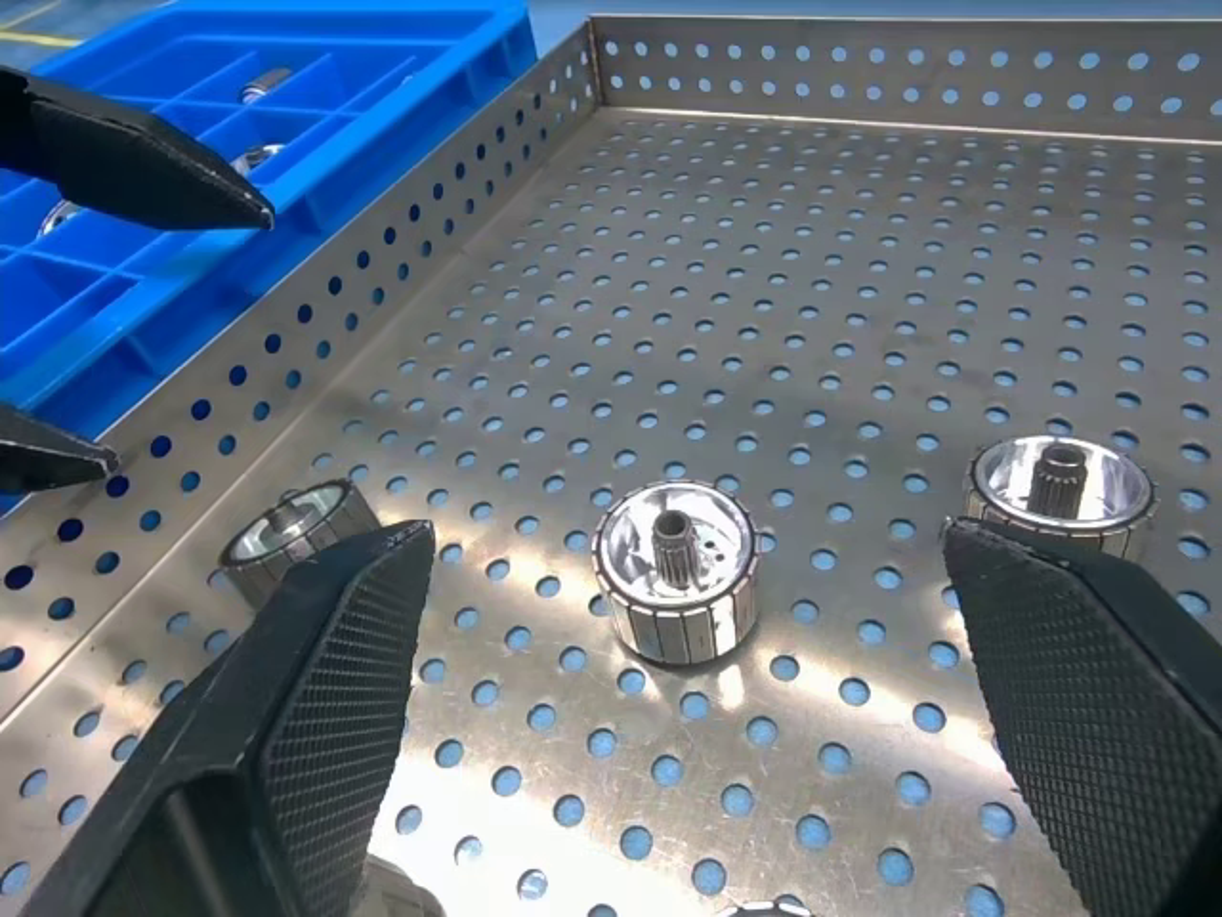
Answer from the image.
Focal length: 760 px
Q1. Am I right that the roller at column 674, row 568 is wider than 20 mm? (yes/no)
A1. yes

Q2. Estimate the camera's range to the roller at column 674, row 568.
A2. 17.4 cm

